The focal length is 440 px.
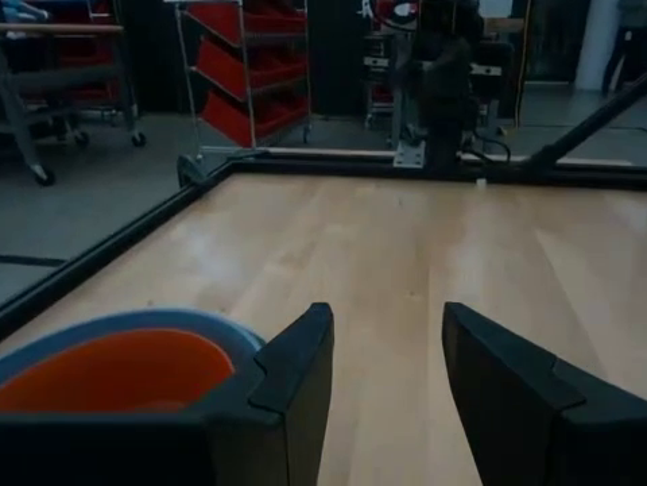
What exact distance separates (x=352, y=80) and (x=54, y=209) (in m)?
2.907

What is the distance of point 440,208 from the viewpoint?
2.003 ft

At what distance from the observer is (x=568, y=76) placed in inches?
199.90

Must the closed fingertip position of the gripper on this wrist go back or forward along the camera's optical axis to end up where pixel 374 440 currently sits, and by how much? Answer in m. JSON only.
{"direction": "forward", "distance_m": 0.160}

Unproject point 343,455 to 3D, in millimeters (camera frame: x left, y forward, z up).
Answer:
(-12, 260, -128)

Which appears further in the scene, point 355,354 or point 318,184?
point 318,184

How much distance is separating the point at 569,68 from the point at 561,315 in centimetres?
583.1

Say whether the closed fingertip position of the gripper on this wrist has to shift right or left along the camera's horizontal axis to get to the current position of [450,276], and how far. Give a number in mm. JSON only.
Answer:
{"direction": "right", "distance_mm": 114}

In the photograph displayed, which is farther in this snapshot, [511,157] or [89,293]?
[511,157]

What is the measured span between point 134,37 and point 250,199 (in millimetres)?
4641

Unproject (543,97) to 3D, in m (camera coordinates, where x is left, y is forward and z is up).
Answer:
(-2.641, 5.043, 1.738)

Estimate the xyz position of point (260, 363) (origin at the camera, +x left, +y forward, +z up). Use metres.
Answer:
(0.010, 0.073, -0.020)

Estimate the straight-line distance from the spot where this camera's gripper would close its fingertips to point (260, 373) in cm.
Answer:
4.7

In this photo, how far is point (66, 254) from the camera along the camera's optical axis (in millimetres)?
2165

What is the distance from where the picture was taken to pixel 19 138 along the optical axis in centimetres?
311.6

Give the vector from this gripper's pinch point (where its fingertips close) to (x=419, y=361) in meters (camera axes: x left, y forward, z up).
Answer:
(-0.057, 0.222, -0.071)

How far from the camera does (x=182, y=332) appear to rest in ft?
0.813

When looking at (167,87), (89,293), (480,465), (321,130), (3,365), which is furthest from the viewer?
(167,87)

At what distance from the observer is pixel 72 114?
3.794m

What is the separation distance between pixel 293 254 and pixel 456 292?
187mm

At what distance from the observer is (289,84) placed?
3521mm

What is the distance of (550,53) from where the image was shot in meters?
5.033

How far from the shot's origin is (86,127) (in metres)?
4.738

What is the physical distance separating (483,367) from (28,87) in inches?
152.54

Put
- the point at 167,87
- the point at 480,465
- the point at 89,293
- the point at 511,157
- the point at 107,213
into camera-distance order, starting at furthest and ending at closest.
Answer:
the point at 167,87 > the point at 107,213 > the point at 511,157 > the point at 89,293 > the point at 480,465

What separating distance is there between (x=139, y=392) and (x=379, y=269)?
274 millimetres
